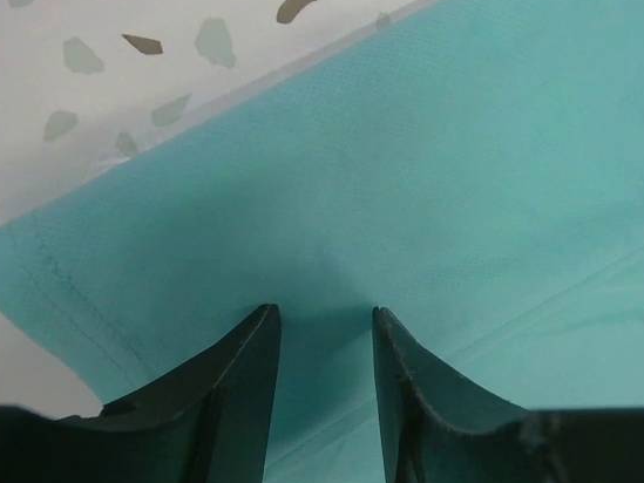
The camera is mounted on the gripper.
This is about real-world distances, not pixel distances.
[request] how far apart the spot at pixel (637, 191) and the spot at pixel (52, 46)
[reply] Roughly 202mm.
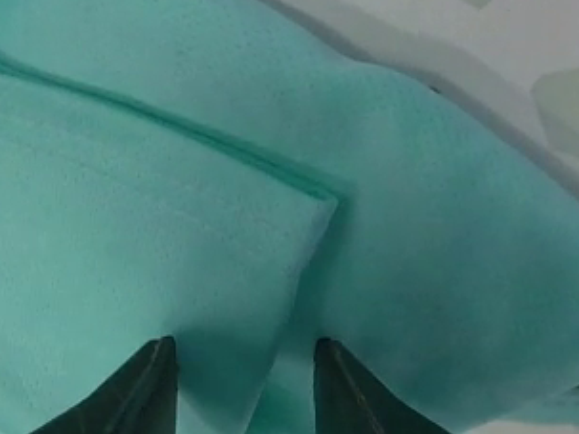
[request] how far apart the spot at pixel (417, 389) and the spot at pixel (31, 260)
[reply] Roughly 82mm.
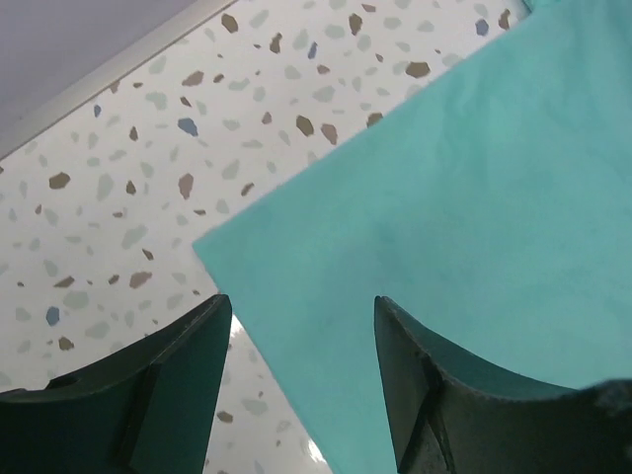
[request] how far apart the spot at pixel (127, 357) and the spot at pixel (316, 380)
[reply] Roughly 253mm.
